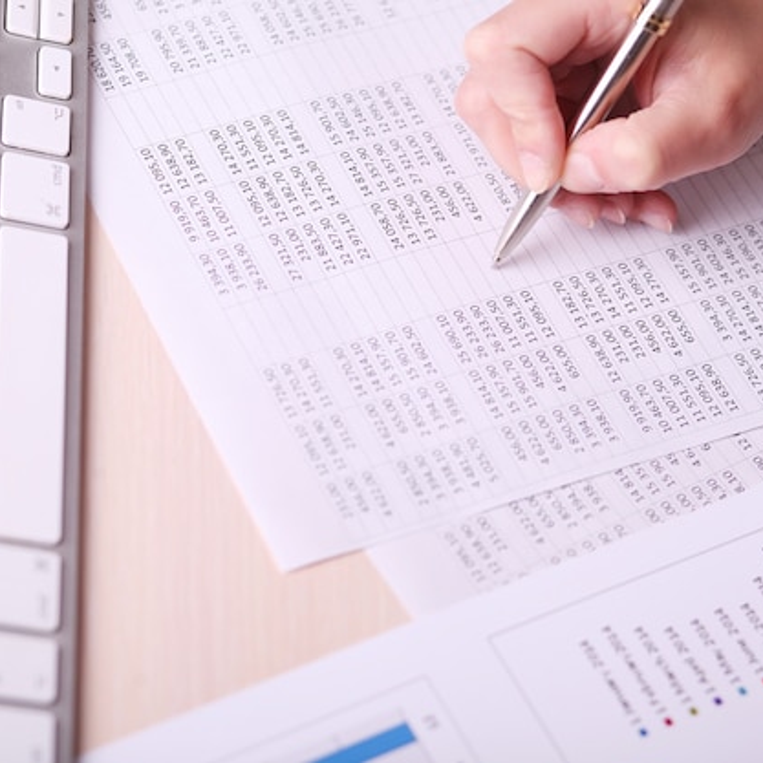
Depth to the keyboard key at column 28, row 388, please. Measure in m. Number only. 0.54
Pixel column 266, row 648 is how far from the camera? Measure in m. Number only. 0.54
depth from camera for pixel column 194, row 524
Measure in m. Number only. 0.55
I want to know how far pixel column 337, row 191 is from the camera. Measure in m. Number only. 0.60
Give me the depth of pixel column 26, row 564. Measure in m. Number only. 0.52
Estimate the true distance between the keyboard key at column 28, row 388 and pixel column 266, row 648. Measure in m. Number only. 0.10
